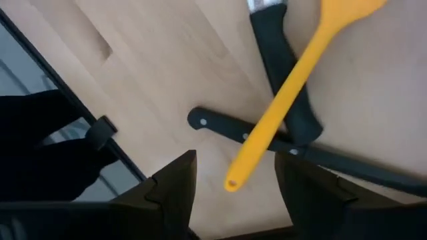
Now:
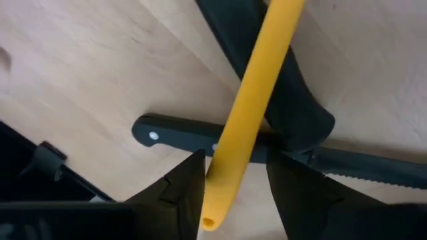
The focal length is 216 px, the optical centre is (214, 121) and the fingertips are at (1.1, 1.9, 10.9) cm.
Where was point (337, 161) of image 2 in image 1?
[323, 156]
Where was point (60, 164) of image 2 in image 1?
[109, 136]
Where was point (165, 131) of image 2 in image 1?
[213, 120]
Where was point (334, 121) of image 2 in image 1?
[322, 129]
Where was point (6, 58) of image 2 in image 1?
[107, 51]
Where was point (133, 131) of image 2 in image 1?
[189, 116]
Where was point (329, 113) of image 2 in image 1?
[319, 123]
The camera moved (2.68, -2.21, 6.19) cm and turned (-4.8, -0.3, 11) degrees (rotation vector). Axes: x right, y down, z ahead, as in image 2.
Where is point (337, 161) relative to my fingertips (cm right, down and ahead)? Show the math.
Match in image 1: (323, 156)
Lens distortion: small
With the camera's turn undone = (323, 156) rotated by (4.8, 0.3, -11) degrees = (327, 116)
Shift in y = 116 - 161 = -45 px
Pixels from centre = 116 - 121 = -5 px
Depth = (focal length · move down - pixels from centre · move ahead) / shift = (216 · (-2.21) - (-5) · 6.19) / (-45) = (-477.36 - (-30.95)) / (-45) = -446.41 / (-45) = 9.9 cm
Right of the camera = (x - centre x) · depth / focal length = (337 - 214) · 9.9 / 216 = 5.6 cm
Down from the camera = (y - centre y) · depth / focal length = (161 - 121) · 9.9 / 216 = 1.8 cm
From the fingertips = (right, down, depth) - fingertips = (5.6, 1.8, 9.9) - (1.1, 1.9, 10.9) = (4.5, -0.1, -1.0) cm
If I closed now, would that point be between the fingertips? maybe
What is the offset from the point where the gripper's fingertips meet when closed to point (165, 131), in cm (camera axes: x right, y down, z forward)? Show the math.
Match in image 1: (213, 120)
Lens distortion: small
With the camera's turn undone = (213, 120) rotated by (4.8, 0.3, -11) degrees = (212, 102)
Shift in x = 212 - 165 = 47 px
Pixels from centre = 212 - 214 = -2 px
Depth = (focal length · move right - pixels from centre · move ahead) / shift = (216 · 2.68 - (-2) · 6.19) / 47 = (578.88 - (-12.38)) / 47 = 591.26 / 47 = 12.6 cm
Right of the camera = (x - centre x) · depth / focal length = (165 - 214) · 12.6 / 216 = -2.9 cm
Down from the camera = (y - centre y) · depth / focal length = (131 - 121) · 12.6 / 216 = 0.6 cm
From the fingertips = (right, down, depth) - fingertips = (-2.9, 0.6, 12.6) - (1.1, 1.9, 10.9) = (-4.0, -1.3, 1.7) cm
If I closed now, would that point be between the fingertips? no
